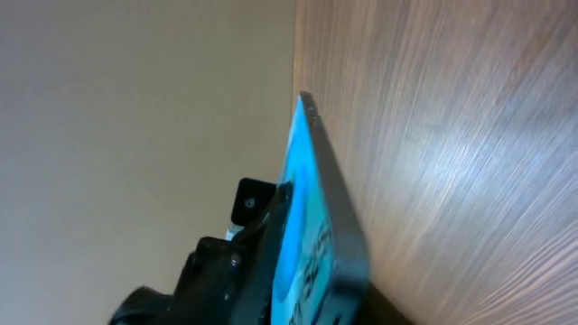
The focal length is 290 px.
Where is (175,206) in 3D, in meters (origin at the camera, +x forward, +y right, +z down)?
(0.640, -0.241, 0.098)

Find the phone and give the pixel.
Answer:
(311,225)

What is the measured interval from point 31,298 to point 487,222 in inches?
31.29

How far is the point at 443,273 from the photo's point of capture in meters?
0.522

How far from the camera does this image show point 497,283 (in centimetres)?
44.2

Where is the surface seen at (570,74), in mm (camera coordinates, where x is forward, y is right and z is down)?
(289, 282, -87)

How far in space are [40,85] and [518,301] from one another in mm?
732

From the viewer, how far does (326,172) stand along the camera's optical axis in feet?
0.293

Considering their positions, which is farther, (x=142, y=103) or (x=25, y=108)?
(x=142, y=103)

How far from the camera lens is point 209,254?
0.167 meters

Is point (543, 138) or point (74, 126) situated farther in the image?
point (74, 126)

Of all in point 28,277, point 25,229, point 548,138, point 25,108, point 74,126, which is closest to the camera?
point 548,138

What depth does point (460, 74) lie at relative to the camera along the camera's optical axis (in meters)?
0.372

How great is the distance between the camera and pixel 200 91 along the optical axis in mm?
530

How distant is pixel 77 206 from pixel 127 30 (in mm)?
310

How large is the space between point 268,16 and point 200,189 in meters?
0.385

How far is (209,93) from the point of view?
54.5cm

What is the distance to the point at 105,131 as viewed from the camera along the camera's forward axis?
0.464 m
